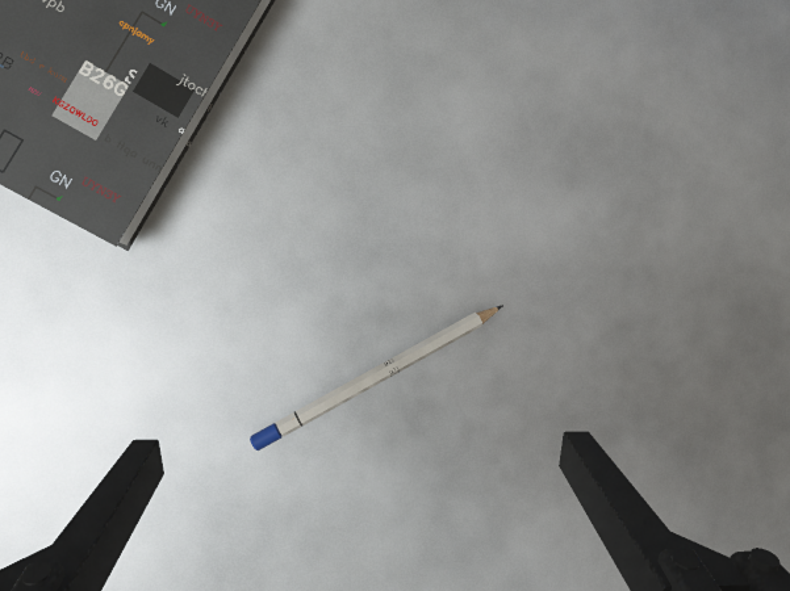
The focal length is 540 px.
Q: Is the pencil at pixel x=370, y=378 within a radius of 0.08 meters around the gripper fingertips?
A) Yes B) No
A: B)
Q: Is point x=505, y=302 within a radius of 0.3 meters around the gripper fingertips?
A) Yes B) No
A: A)
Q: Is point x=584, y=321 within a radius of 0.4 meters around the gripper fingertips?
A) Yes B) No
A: A)
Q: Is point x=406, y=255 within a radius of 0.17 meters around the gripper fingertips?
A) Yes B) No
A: A)
